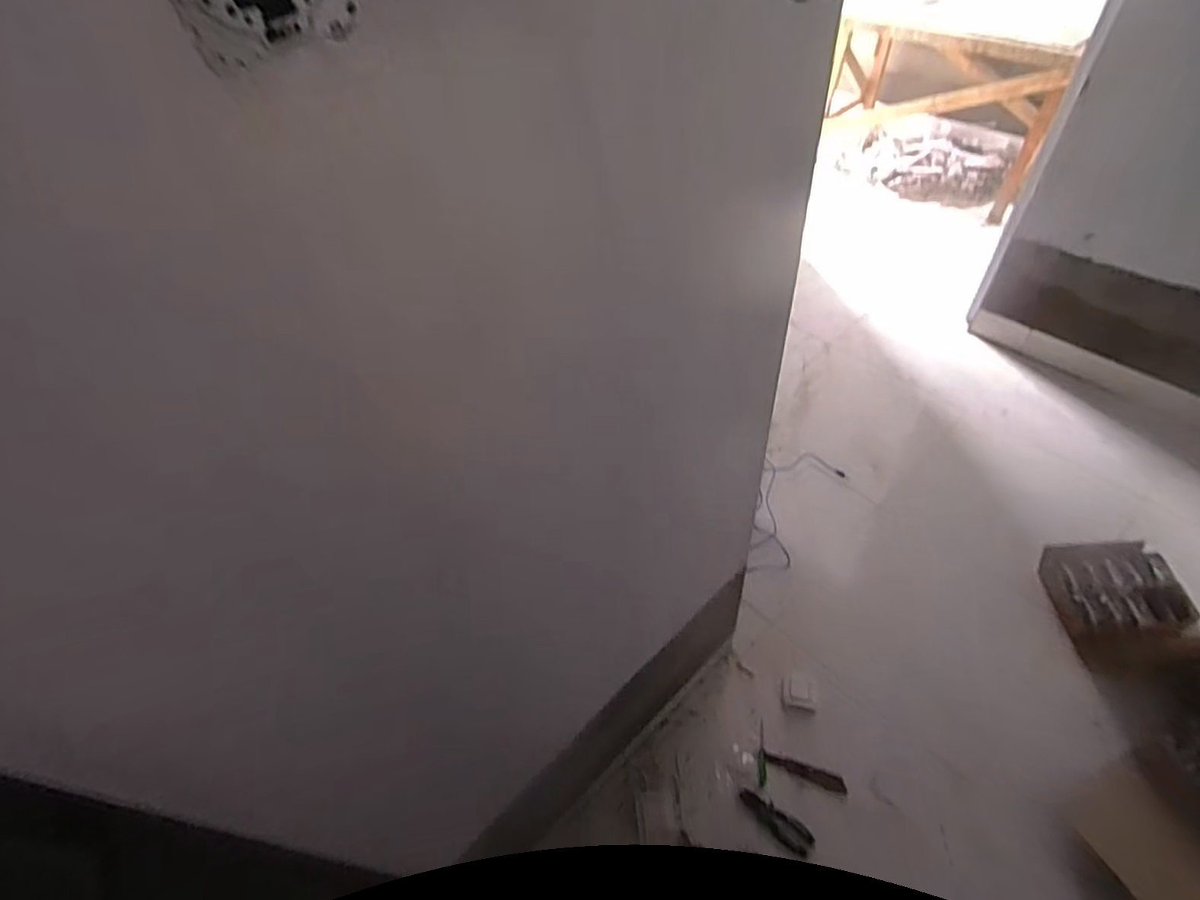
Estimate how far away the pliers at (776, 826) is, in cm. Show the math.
Edges: (739, 790), (811, 850)
True span parallel to the image plane ≈ 20.3 cm
Apparent span = √((811 − 739)² + (850 − 790)²) = 94 px
Focal length ≈ 610 px
Depth = focal length × true span / apparent span = 610 × 20.3 / 94 = 131.7 cm
